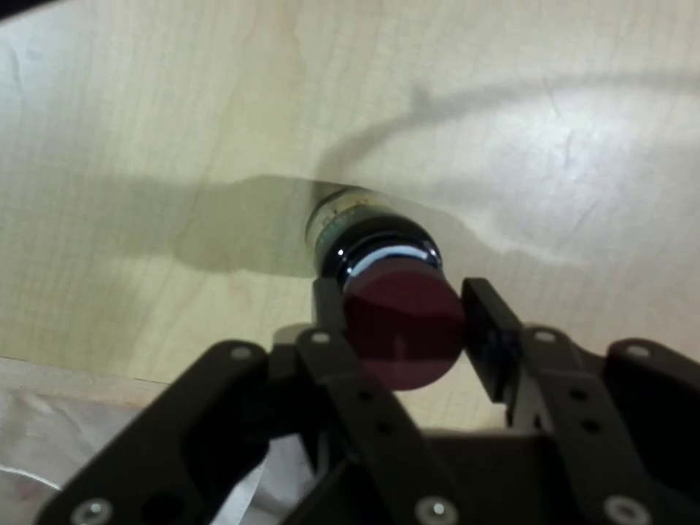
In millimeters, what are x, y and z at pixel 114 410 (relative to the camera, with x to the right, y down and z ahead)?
(-125, 79, 275)

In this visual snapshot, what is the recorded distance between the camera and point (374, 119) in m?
0.247

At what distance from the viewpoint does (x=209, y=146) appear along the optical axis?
23.8 cm

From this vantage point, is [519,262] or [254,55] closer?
[254,55]

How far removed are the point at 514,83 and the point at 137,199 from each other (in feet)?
0.594

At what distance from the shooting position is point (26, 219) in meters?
0.234

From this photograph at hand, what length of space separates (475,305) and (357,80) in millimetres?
128

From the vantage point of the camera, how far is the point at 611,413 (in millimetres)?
97

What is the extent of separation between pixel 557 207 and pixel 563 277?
38 mm

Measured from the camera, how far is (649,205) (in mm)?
282

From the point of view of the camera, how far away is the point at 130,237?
244mm

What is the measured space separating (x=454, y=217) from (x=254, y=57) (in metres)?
0.120

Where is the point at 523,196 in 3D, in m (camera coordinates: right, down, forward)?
(0.084, -0.032, 0.270)

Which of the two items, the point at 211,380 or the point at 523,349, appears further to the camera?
the point at 523,349

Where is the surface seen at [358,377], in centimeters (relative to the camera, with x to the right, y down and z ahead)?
(0.1, 2.2, 10.5)

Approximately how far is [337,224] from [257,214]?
6.0cm

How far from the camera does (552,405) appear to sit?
9.9 cm

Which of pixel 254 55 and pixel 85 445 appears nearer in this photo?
pixel 254 55

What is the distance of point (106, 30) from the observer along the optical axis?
218 mm

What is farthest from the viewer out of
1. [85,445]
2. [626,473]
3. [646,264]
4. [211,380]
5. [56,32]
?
[646,264]

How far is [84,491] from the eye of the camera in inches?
3.07

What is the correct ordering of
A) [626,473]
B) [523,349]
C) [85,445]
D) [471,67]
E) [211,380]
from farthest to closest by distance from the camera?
[85,445] → [471,67] → [523,349] → [211,380] → [626,473]

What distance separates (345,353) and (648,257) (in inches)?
9.08
